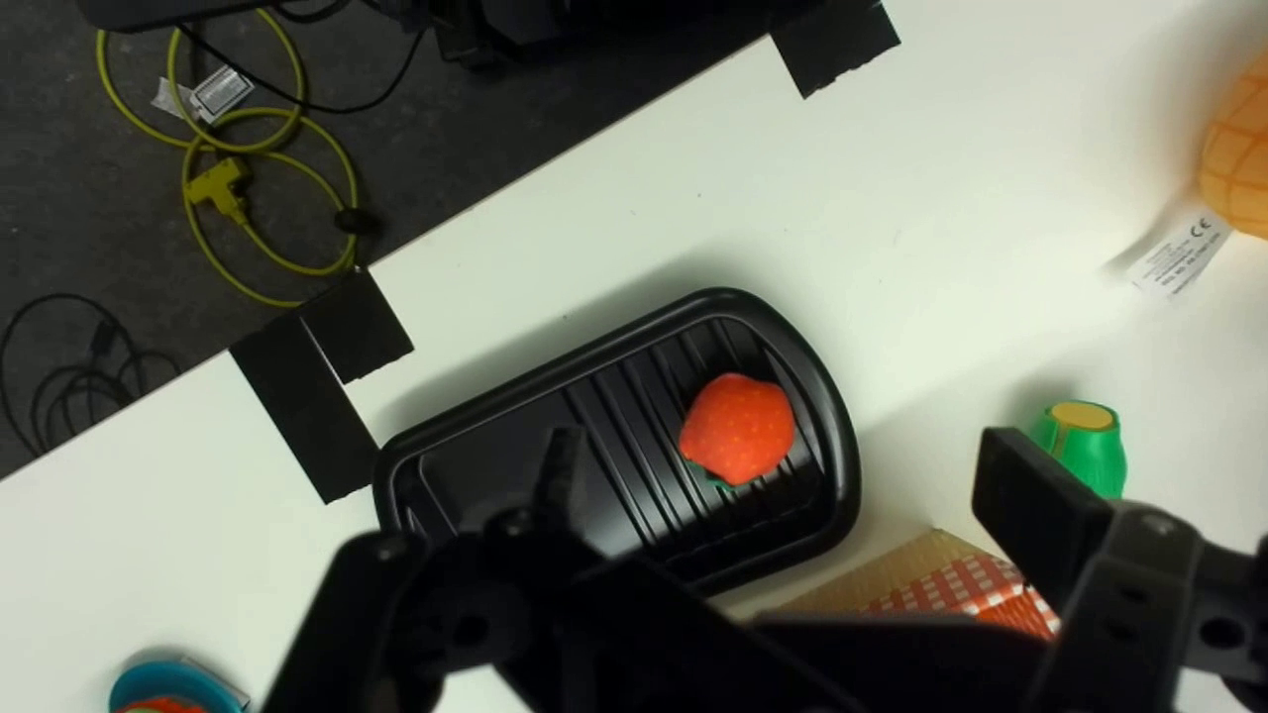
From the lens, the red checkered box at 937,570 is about 0.344 meters away.
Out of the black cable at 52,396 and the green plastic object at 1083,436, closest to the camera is the green plastic object.
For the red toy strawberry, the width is 0.050 meters.
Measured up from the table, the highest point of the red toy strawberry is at 0.052 meters.
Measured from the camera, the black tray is 0.388 meters away.
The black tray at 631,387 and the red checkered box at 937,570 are 0.174 meters apart.
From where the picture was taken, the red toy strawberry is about 0.342 meters away.
